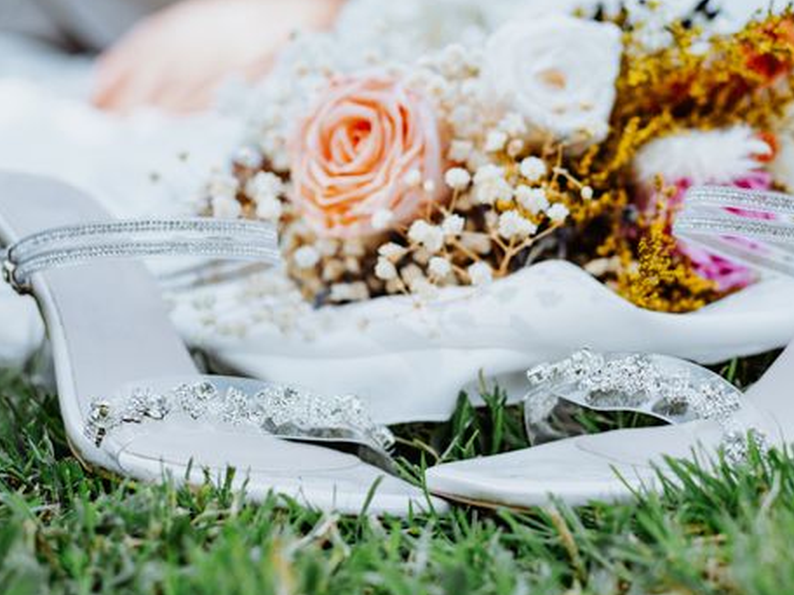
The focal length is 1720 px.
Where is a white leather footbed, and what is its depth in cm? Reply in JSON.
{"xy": [147, 345], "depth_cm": 69.6}
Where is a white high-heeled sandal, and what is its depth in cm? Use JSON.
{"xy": [150, 359], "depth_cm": 68.8}
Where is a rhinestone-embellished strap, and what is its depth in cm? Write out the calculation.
Location: (246, 411)
Endpoints: (96, 401), (389, 432)
Size in pixels = sqrt((389 - 96)^2 + (432 - 401)^2) = 295 px
Actual size: about 10.7 cm
Distance = focal length * actual size / size in pixels = 1720 * 10.7 / 295 = 62.4 cm
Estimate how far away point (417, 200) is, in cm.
69.5
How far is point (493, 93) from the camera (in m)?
0.704
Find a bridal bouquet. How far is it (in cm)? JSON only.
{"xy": [535, 134], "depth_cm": 70.8}
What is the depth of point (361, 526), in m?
0.571
